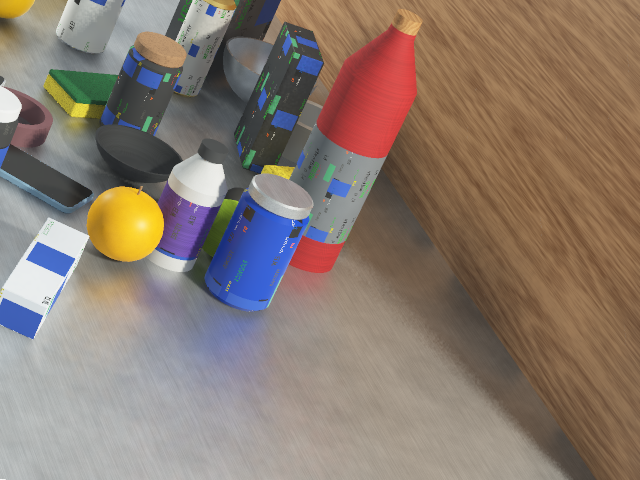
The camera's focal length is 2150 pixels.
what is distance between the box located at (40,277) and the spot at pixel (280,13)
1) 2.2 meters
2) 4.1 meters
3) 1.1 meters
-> 3
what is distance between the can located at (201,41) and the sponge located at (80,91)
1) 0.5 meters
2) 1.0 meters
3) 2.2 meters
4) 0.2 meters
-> 4
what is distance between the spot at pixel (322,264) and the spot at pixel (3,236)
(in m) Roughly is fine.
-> 0.4 meters
